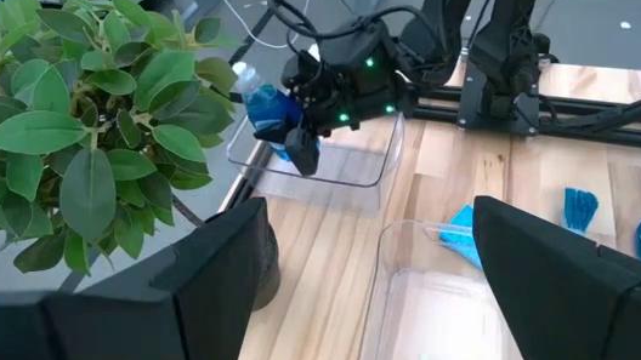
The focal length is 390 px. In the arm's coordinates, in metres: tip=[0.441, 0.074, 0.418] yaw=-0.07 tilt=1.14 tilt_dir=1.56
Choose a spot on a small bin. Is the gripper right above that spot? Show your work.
Small bin: at (436, 323)
Spot straight below the gripper: below the image
Error right in the image ~ 0.058 m
Error up in the image ~ 0.123 m
Image right, in the arm's axes = (cos(yaw), sin(yaw)) = (cos(-0.07), sin(-0.07)) = (0.998, -0.070)
Image up, in the arm's axes = (-sin(yaw), cos(yaw)) = (0.070, 0.998)
Move = error right * image right + error up * image up = 0.058 * (0.998, -0.070) + 0.123 * (0.070, 0.998) = (0.066, 0.119) m
Goal = tip + move = (0.441, 0.074) + (0.066, 0.119) = (0.507, 0.193) m
Length of the move = sqrt(0.066**2 + 0.119**2) = 0.136 m
Lined up (within 0.02 m)? 0.136 >= 0.02, so no
